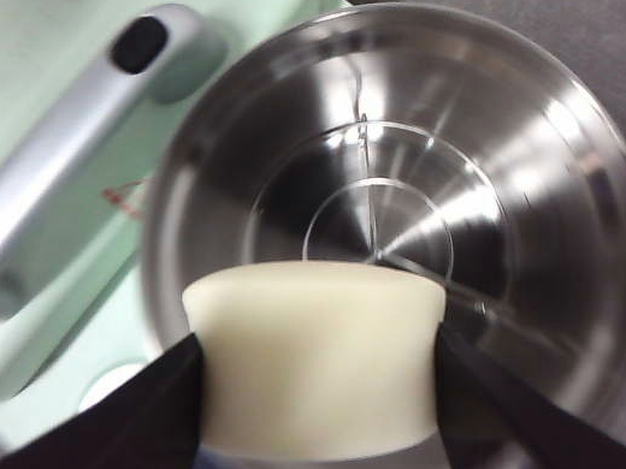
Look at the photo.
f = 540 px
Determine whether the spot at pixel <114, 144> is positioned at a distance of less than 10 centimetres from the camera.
no
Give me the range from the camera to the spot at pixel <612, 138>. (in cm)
16.1
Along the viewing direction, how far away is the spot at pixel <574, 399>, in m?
0.167
